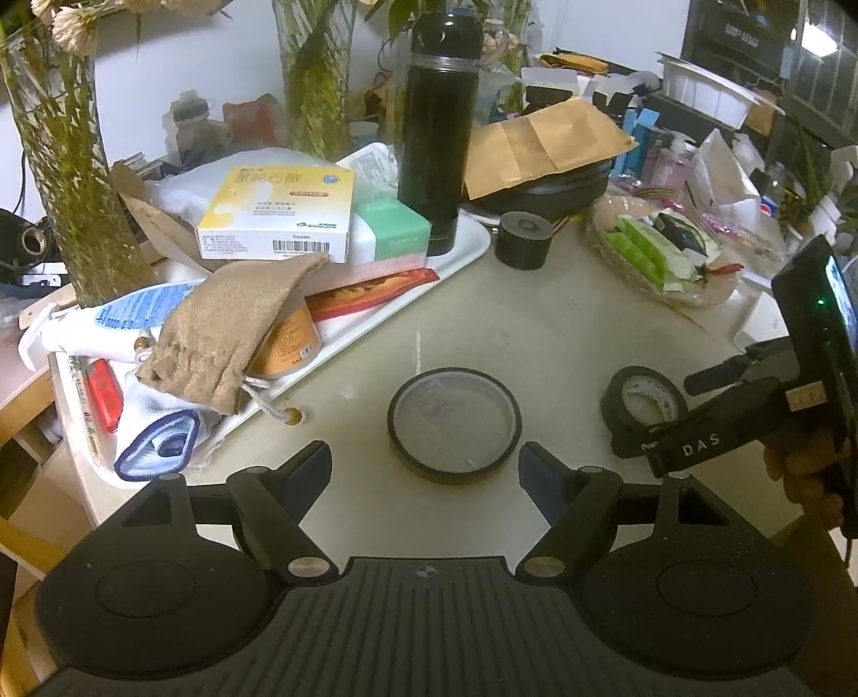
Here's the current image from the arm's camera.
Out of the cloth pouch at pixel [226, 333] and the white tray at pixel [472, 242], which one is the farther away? The white tray.
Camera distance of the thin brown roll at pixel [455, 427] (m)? 0.263 m.
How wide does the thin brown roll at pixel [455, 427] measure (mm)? 88 mm.
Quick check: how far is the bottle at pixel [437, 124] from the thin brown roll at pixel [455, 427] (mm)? 250 mm.
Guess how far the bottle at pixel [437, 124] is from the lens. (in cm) 30.2 cm.
